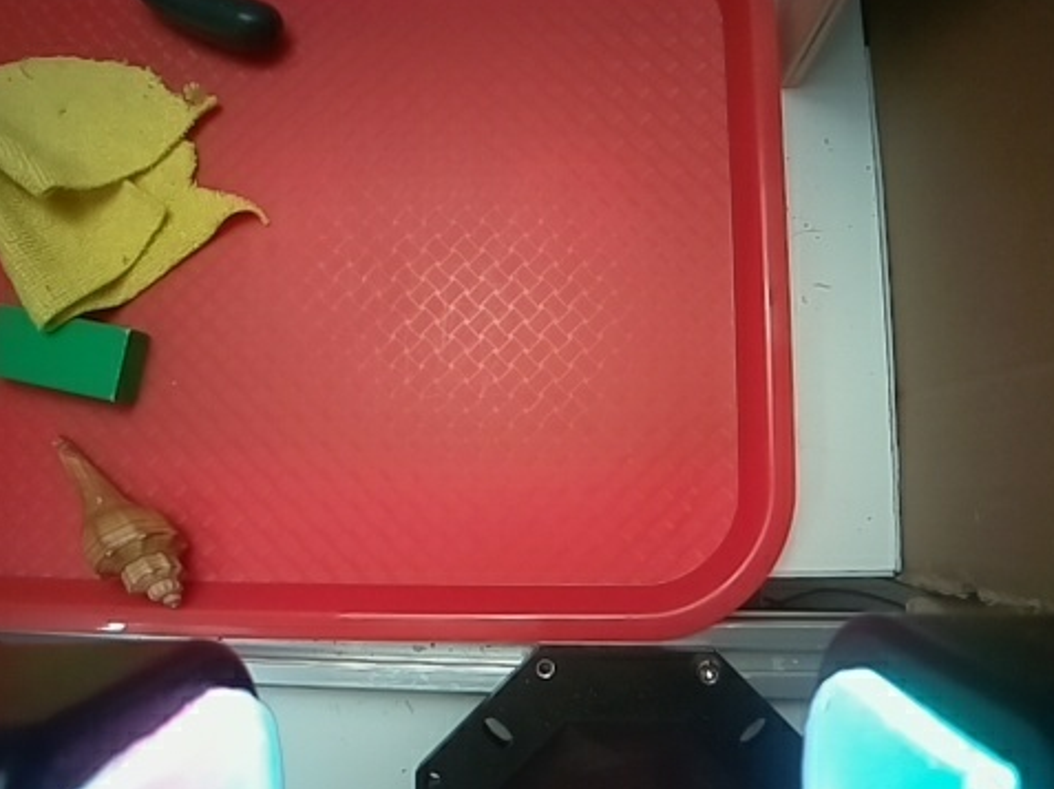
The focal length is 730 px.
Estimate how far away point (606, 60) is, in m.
0.292
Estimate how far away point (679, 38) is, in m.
0.291
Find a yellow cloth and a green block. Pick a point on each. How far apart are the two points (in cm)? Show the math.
Yellow cloth: pixel (62, 158), depth ≈ 28.8 cm
Green block: pixel (93, 359), depth ≈ 27.8 cm
Offset across the image ≈ 8.7 cm
Depth offset = 28.8 − 27.8 = 1.0 cm
Straight-line distance = √(offset across the image² + depth offset²) = √(8.7² + 1.0²) = 8.8 cm
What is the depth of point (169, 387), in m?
0.286
